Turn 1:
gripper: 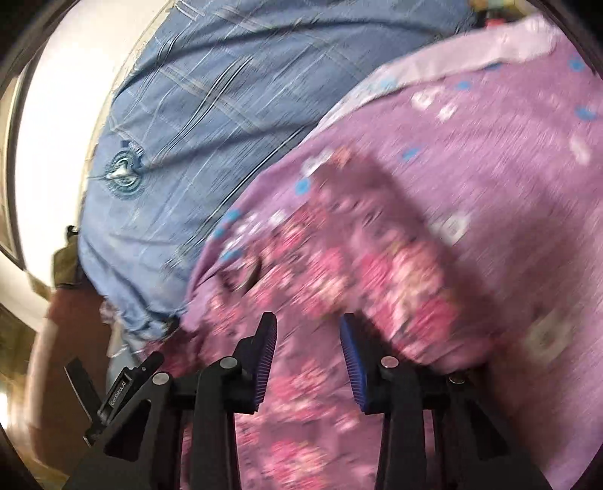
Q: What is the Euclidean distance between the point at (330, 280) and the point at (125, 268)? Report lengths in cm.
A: 56.2 centimeters
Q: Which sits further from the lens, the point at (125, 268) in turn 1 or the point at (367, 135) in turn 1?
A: The point at (125, 268) in turn 1
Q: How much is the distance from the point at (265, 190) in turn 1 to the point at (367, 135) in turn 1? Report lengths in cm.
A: 15.6 centimeters
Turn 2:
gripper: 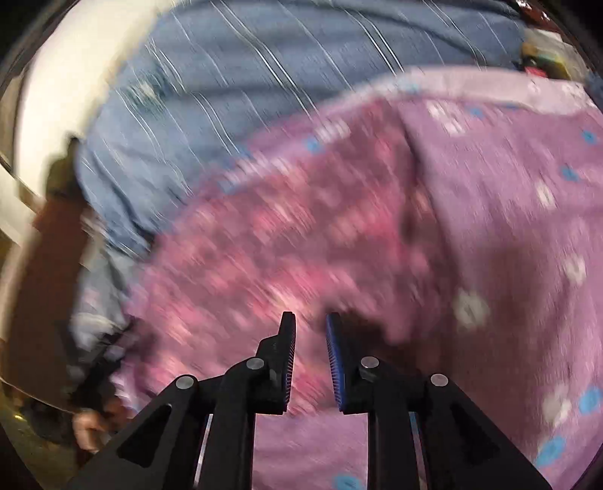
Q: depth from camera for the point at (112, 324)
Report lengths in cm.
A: 42.7 centimeters
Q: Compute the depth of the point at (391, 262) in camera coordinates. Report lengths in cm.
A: 15.9 centimeters
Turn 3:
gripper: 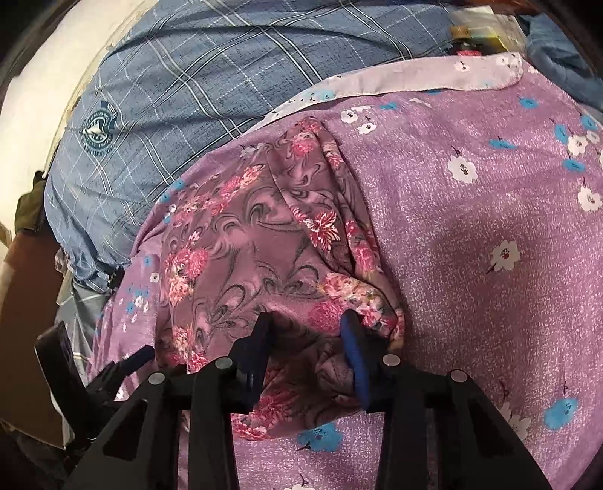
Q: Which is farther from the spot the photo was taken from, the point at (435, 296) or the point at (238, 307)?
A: The point at (238, 307)
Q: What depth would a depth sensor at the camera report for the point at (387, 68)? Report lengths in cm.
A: 20.3 centimeters
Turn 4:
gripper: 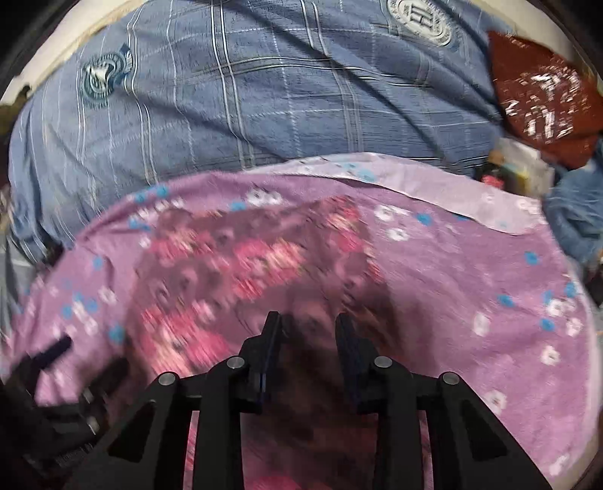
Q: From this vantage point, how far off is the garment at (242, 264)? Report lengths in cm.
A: 16.8 centimeters
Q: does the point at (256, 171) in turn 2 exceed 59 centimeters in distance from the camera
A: No
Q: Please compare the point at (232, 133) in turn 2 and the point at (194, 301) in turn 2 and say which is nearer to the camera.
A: The point at (194, 301) in turn 2
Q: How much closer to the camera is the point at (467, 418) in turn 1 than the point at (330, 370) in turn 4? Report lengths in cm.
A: 6.9 centimeters
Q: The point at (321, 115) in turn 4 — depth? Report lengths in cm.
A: 26.1 centimeters
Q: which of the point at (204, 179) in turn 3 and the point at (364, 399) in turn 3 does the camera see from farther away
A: The point at (204, 179) in turn 3
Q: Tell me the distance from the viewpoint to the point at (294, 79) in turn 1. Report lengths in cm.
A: 23.7 centimeters
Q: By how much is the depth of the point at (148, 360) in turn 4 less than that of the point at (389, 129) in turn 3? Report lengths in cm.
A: 4.5 centimeters
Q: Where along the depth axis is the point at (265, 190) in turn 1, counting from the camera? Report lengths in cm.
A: 30.3 centimeters
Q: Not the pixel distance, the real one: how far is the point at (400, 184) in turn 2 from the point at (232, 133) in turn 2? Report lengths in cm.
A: 30.6 centimeters
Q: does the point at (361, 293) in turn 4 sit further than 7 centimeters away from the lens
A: Yes
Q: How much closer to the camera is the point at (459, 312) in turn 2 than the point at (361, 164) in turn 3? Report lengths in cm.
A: 5.1 centimeters
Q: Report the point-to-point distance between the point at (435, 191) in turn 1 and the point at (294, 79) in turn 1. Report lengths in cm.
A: 23.9 centimeters
